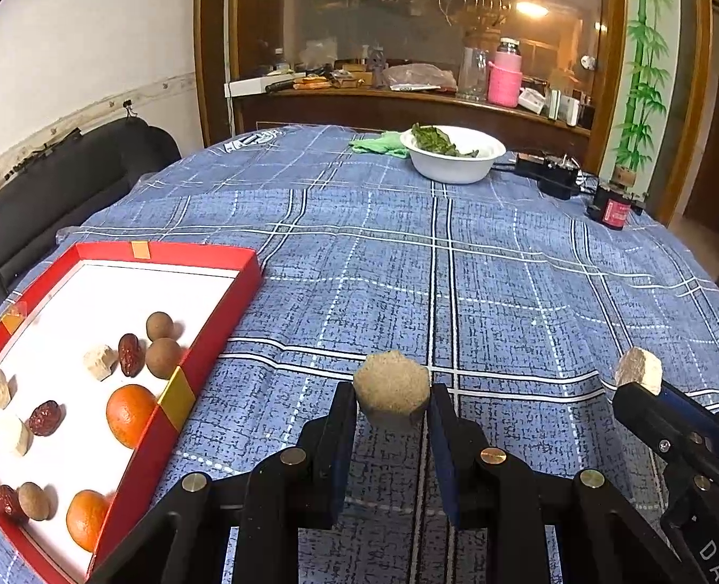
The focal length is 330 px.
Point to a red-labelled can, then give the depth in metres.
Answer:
(616,211), 0.334 metres

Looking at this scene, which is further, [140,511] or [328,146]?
[328,146]

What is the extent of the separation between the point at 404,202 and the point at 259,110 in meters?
0.952

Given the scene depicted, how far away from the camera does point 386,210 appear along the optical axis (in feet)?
1.118

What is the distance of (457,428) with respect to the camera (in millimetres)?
85

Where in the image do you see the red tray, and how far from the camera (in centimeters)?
(180,251), 24.9 centimeters

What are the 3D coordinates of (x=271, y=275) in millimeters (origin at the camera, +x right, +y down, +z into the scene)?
(-71, -13, 259)

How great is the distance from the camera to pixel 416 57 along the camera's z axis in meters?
0.842

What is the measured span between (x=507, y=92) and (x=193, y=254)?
77.0 cm

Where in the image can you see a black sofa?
[62, 187]

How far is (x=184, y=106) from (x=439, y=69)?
1195 millimetres

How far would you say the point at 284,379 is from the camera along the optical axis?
18.1cm

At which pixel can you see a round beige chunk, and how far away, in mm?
(392, 388), 108 mm

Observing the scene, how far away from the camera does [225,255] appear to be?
241 millimetres

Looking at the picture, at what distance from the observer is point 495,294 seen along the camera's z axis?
23.9 centimetres

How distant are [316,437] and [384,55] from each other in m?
1.153

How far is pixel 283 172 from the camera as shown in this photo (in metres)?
0.455

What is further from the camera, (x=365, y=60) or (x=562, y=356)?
(x=365, y=60)

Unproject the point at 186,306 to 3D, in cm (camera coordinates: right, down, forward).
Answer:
(-13.1, 1.0, 22.5)

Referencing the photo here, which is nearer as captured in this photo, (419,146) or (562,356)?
(562,356)

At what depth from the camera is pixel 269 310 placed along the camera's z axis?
0.226 meters
